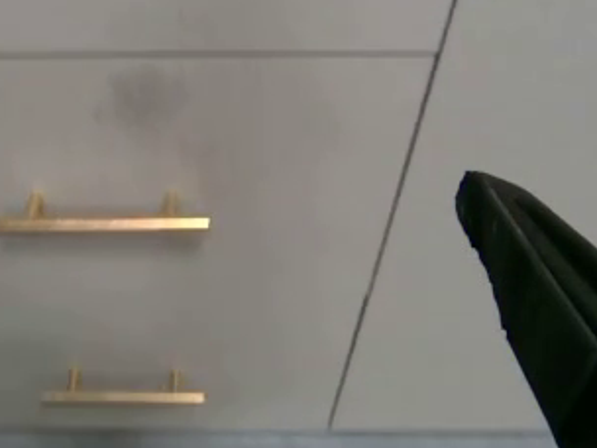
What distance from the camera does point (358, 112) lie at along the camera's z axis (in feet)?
1.423

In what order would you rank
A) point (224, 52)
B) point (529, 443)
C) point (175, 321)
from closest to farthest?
point (224, 52)
point (175, 321)
point (529, 443)

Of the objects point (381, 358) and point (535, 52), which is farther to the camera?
point (381, 358)

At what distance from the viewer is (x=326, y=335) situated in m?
0.629

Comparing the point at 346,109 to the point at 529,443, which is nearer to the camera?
the point at 346,109

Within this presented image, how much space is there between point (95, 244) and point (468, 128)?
0.283 metres

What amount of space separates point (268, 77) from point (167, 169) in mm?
99

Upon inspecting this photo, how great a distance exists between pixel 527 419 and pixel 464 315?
24.6 cm

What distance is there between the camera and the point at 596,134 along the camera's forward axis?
481 mm

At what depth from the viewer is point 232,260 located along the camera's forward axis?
526 millimetres

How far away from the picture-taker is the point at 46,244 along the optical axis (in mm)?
480

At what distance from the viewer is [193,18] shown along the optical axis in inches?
14.22

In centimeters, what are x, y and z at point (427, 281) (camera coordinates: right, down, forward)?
(10.6, 4.9, 58.4)

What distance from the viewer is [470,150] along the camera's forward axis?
0.475 meters

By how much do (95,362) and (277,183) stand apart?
29.0 centimetres

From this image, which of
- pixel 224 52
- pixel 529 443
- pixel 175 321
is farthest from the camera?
pixel 529 443

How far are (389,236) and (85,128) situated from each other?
0.837 ft

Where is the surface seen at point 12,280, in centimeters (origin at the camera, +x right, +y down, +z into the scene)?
(-23.8, 4.7, 50.7)

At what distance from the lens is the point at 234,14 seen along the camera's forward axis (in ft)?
1.195

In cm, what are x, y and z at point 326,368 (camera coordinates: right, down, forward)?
(2.6, 14.6, 67.7)

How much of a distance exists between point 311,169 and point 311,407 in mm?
365

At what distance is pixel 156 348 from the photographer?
2.010 feet
